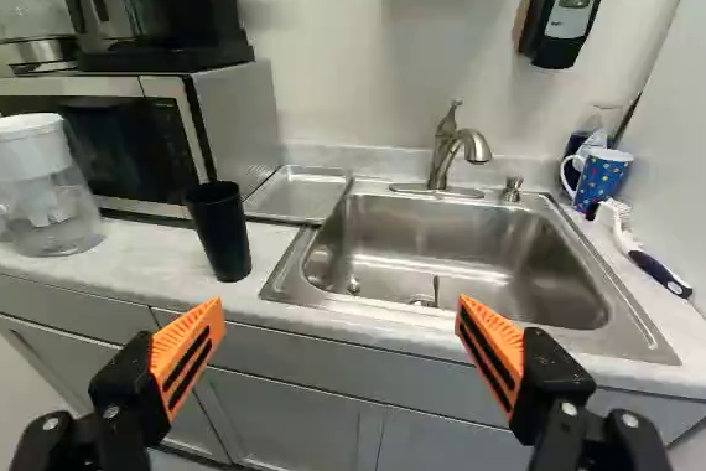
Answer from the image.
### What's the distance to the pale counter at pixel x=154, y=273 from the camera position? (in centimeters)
56.9 centimeters

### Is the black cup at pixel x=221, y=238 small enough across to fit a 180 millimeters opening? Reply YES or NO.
YES

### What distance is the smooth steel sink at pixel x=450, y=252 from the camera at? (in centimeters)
86.8 centimeters

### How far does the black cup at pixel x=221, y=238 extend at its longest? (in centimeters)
17.9 centimeters

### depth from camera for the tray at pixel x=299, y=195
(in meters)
0.837 meters

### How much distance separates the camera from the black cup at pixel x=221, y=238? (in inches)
19.3 inches

